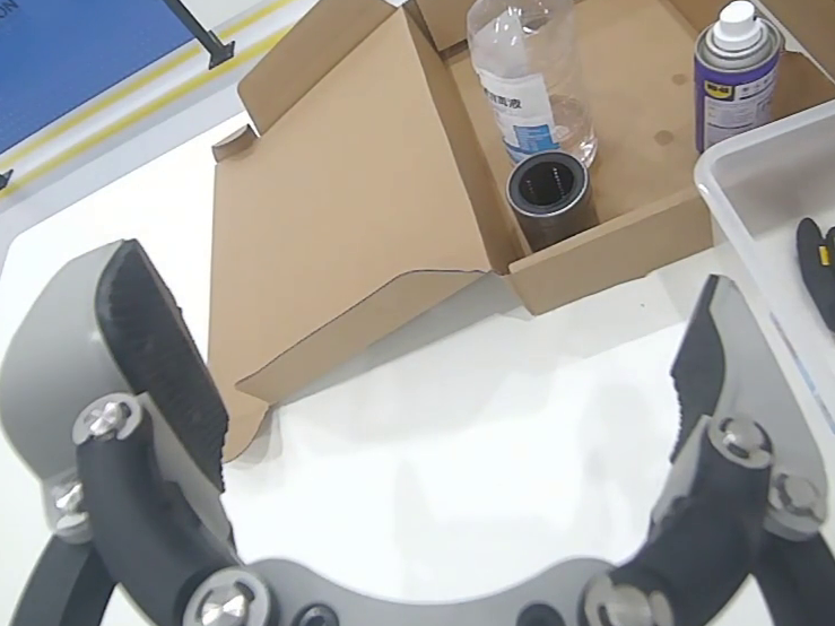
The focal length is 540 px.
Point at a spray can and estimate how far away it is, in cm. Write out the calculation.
Position in the image: (736, 79)
Opposite edges: (694, 76), (777, 76)
Apparent size = 777 - 694 = 83 px
True size ≈ 4.4 cm
Distance = focal length × true size / apparent size = 540 × 4.4 / 83 = 28.6 cm
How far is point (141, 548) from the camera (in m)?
0.070
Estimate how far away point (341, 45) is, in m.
0.522
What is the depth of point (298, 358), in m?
0.350
